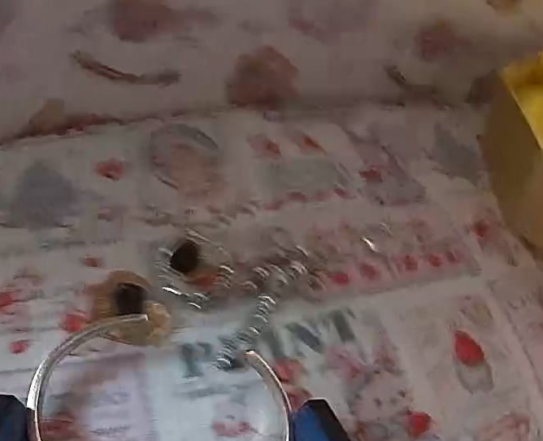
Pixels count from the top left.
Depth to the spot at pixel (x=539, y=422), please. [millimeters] 132 mm
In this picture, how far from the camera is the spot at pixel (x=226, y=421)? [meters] 0.121 m
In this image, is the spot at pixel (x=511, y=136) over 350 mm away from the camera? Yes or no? no
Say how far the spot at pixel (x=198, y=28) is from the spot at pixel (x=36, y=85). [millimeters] 63 mm
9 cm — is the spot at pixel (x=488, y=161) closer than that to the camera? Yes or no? no
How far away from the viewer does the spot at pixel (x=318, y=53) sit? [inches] 7.7 in
